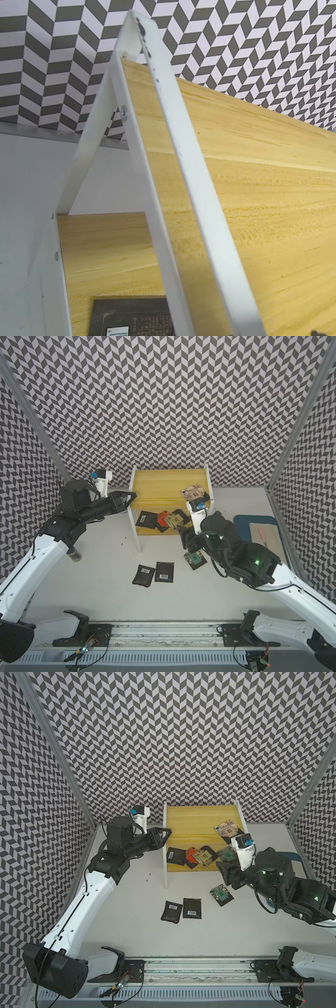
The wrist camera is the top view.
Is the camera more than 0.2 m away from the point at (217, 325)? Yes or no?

no

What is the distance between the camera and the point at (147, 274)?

about 0.275 m

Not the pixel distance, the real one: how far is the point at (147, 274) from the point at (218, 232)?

about 0.200 m

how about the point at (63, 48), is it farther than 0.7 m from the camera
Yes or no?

no

